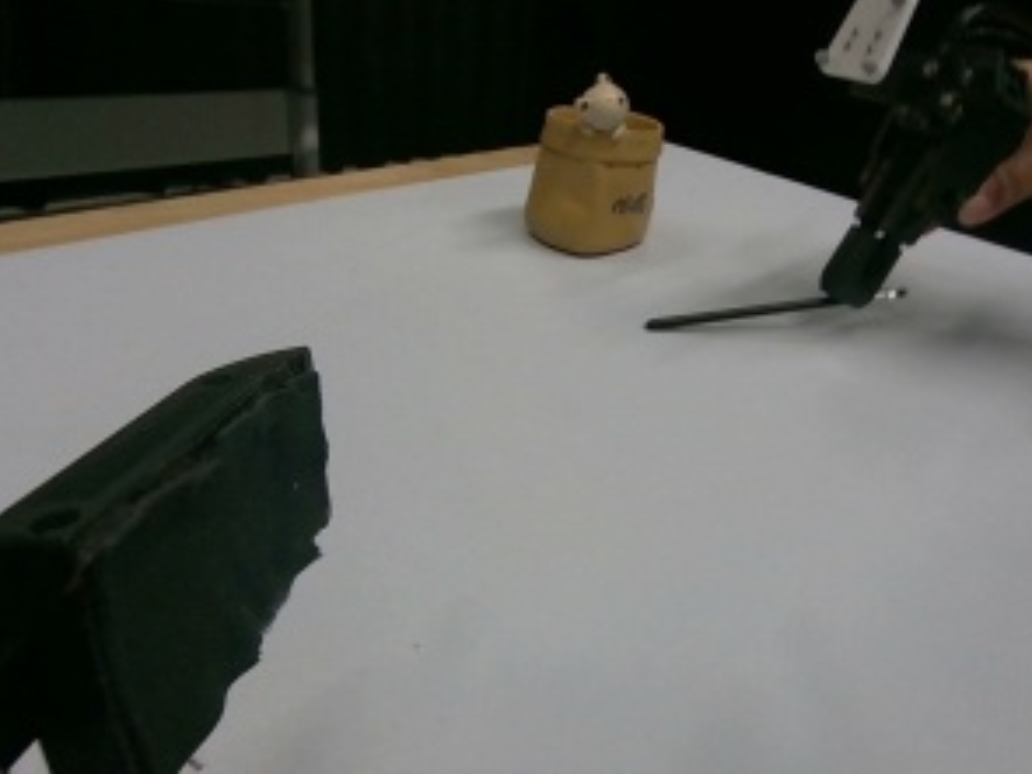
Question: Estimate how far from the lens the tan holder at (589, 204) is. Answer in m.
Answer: Around 0.461 meters

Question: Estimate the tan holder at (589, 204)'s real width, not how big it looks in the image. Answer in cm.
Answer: Around 7.4 centimeters

